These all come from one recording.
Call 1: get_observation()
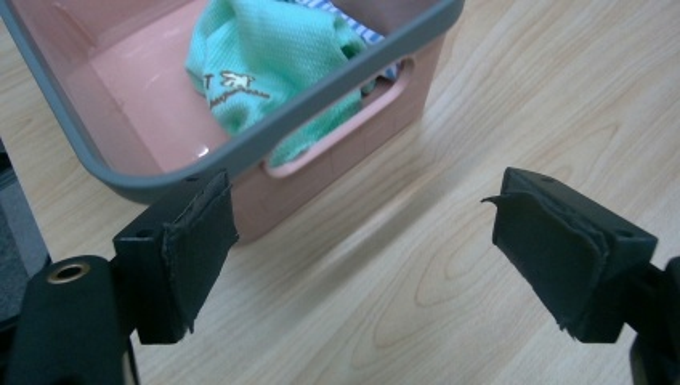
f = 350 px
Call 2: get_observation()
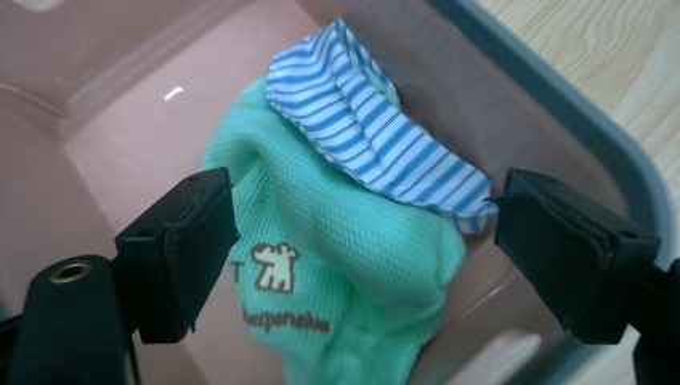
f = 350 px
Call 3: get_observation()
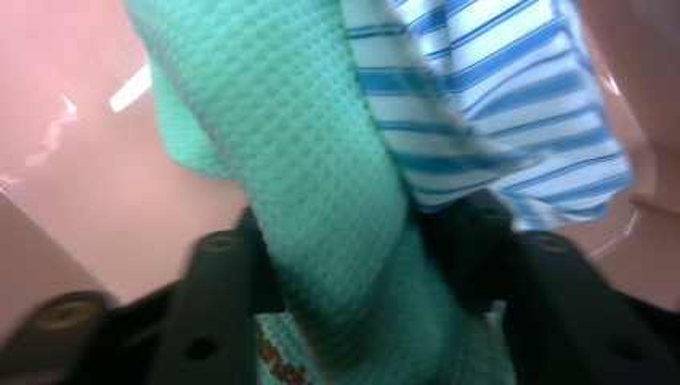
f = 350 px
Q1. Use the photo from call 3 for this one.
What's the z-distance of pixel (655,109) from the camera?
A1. 11.1 cm

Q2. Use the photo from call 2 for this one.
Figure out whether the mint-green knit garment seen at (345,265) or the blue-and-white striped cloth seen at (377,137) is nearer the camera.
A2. the mint-green knit garment

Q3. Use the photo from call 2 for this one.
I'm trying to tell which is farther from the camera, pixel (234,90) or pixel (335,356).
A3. pixel (234,90)

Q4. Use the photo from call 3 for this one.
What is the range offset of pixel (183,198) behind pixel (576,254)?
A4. 4.5 cm

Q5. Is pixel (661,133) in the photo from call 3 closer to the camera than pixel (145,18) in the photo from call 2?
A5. yes

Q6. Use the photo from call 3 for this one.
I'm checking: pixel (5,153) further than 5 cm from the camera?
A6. yes

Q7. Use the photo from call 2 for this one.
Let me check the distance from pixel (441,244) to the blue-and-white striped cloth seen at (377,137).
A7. 6.5 cm

